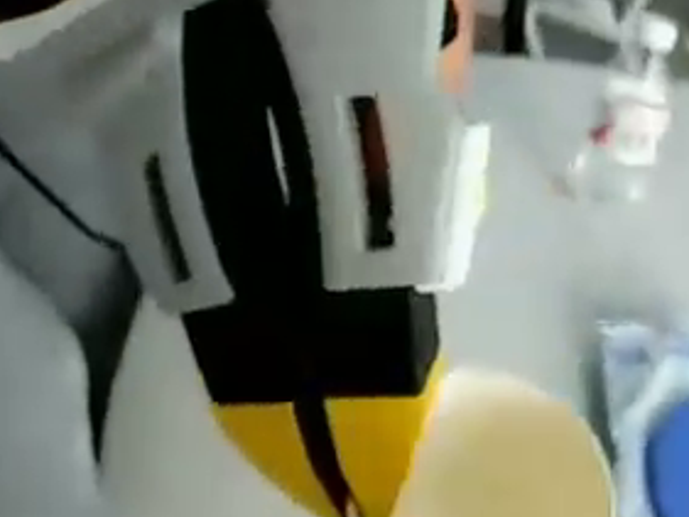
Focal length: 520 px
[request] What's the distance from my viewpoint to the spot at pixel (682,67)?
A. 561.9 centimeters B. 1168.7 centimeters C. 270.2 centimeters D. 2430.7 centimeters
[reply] C
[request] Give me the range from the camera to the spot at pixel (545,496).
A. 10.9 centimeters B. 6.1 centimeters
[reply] A
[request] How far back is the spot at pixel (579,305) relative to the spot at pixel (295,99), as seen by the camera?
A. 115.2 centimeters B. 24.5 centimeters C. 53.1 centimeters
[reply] B
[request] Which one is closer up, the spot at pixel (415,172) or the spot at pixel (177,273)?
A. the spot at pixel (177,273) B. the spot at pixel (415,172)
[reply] B
